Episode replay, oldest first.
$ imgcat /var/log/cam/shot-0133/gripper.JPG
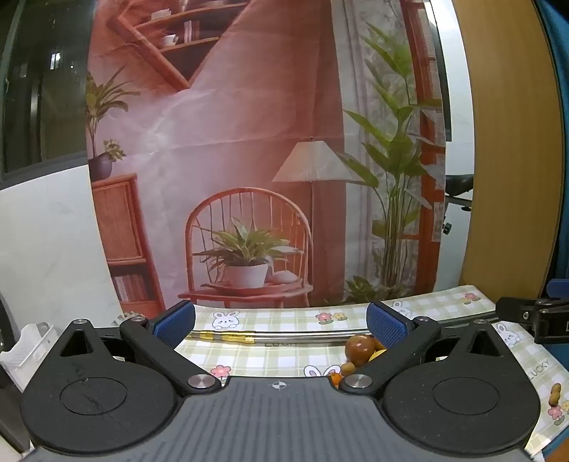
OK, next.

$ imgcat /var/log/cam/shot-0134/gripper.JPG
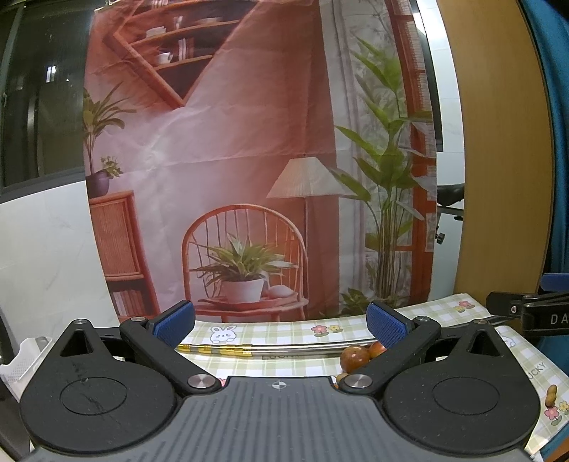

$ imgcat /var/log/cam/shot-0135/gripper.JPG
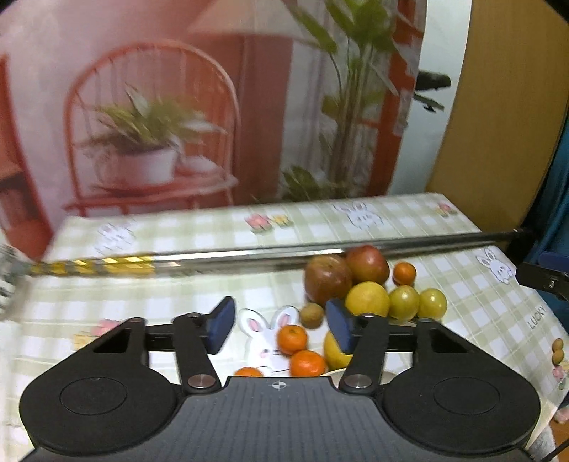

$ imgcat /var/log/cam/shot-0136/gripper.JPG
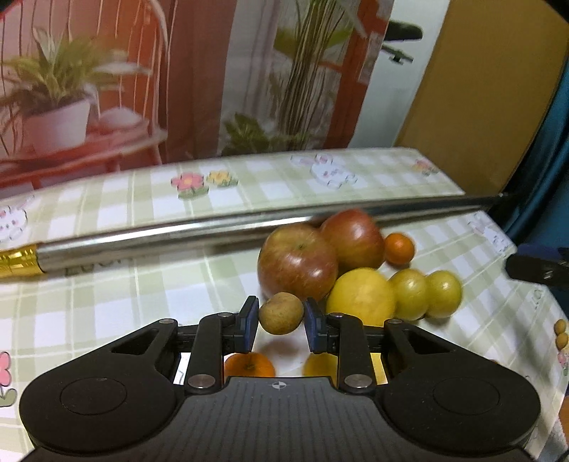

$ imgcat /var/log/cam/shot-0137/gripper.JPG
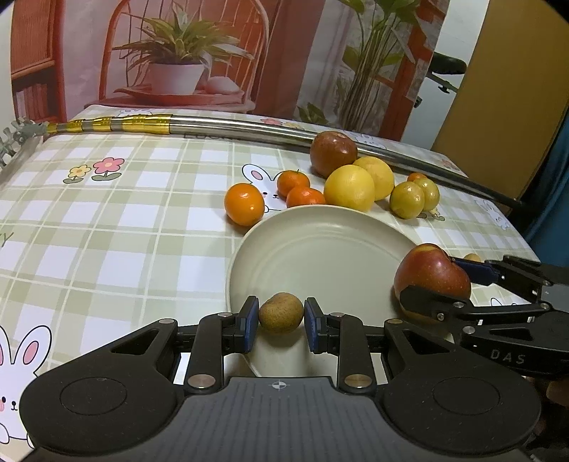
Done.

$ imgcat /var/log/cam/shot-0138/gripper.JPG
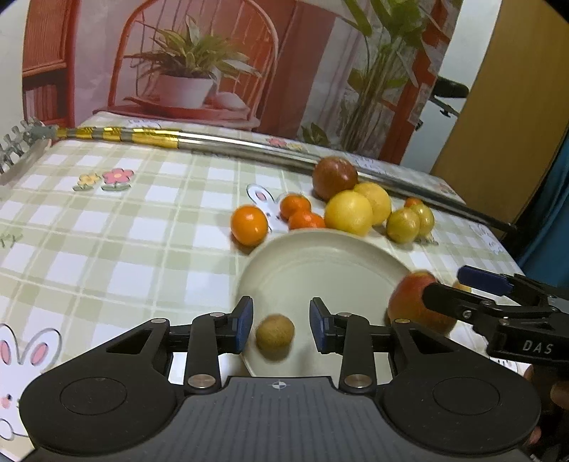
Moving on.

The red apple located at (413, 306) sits 7.3 inches from the camera.
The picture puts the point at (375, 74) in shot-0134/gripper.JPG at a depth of 27.8 inches.
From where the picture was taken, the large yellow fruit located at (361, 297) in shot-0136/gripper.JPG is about 7.0 inches away.
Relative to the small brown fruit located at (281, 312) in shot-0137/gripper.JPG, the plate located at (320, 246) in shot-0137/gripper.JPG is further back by 3.7 inches.
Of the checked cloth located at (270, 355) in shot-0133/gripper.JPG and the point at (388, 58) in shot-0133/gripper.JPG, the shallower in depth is the checked cloth located at (270, 355) in shot-0133/gripper.JPG.
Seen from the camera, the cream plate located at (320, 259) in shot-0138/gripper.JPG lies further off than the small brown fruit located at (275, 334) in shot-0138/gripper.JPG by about 3.6 inches.
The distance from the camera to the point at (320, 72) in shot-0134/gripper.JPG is 27.5 inches.
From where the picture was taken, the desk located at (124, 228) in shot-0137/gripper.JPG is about 8.1 inches away.
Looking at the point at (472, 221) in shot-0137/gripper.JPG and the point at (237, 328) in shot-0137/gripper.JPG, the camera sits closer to the point at (237, 328) in shot-0137/gripper.JPG.
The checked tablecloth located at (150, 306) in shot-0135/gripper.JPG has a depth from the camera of 12.0 inches.
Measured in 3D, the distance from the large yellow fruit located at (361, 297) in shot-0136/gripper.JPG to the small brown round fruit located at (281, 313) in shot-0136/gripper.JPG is 2.8 inches.
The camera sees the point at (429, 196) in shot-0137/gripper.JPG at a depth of 12.2 inches.
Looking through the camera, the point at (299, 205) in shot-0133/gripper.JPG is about 31.5 inches away.
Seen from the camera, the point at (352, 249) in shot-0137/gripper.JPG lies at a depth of 9.4 inches.
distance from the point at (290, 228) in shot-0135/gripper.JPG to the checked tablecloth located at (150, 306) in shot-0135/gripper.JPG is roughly 10.3 inches
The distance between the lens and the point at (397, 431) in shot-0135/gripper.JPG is 1.6 inches.
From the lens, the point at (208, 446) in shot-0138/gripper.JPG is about 1.5 inches away.
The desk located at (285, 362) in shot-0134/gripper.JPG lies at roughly 21.7 inches from the camera.
